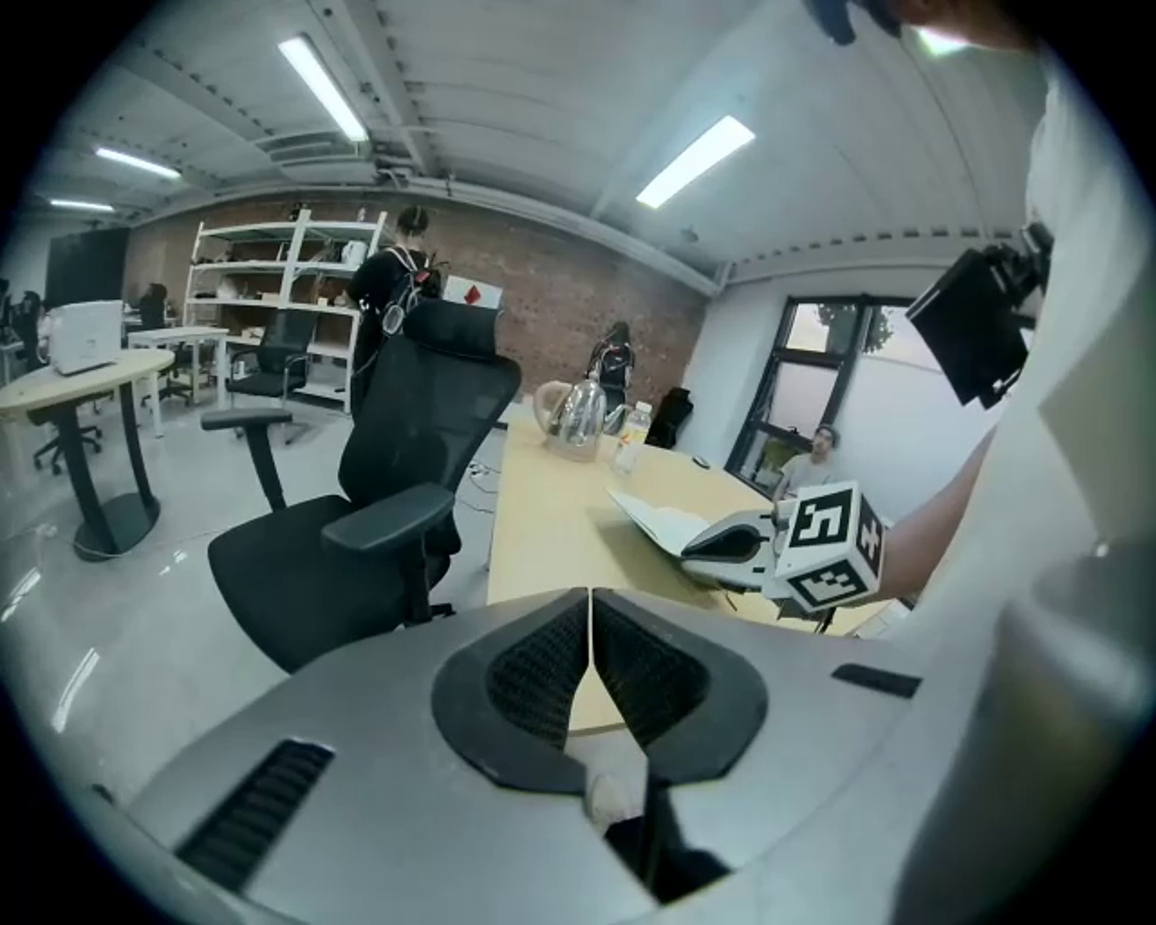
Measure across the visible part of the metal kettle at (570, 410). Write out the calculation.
Actual size ≈ 20.5 cm
Edges: (536, 390), (602, 429)
Size in pixels = √((602 − 536)² + (429 − 390)²) = 77 px
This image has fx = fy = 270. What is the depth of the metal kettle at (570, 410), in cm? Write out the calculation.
Distance = focal length × actual size / size in pixels = 270 × 20.5 / 77 = 71.9 cm
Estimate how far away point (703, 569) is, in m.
0.27
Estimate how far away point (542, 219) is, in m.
2.41
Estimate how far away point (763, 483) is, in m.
2.69
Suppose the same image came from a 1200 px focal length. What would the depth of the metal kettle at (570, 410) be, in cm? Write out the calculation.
Distance = focal length × actual size / size in pixels = 1200 × 20.5 / 77 = 319.5 cm
